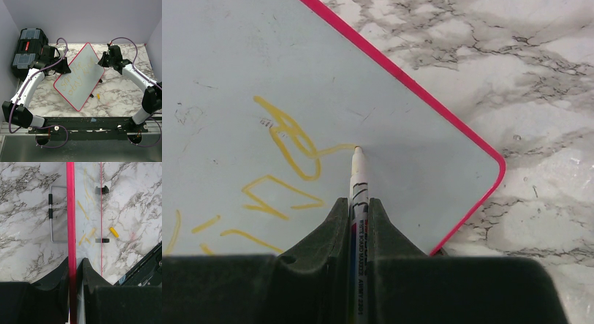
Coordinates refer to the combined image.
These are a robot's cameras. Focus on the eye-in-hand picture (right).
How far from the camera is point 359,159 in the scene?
17.0cm

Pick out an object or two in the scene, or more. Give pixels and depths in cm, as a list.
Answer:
- yellow stroke (282,148): 16.8 cm
- white whiteboard marker (357,181): 14.5 cm
- board (226,57): 13.6 cm

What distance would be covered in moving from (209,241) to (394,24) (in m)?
0.280

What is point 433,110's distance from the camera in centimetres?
18.4

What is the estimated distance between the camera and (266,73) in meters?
0.144

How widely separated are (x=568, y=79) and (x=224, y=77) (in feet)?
0.903

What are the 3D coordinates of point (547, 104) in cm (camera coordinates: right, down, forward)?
(15.4, -5.2, 26.4)

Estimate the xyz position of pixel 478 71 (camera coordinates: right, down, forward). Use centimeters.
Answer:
(10.0, -8.9, 28.7)

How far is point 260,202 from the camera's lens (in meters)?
0.183

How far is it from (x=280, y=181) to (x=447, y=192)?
13.2cm

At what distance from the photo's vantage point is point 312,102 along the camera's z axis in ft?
0.522

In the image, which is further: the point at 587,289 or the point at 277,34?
the point at 587,289

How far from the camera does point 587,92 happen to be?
0.252 m

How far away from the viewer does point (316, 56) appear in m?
0.146

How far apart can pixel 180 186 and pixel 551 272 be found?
30.0 centimetres

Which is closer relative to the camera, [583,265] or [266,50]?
[266,50]

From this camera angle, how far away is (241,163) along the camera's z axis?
6.47 inches

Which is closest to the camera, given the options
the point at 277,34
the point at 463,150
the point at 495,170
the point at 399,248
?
the point at 399,248
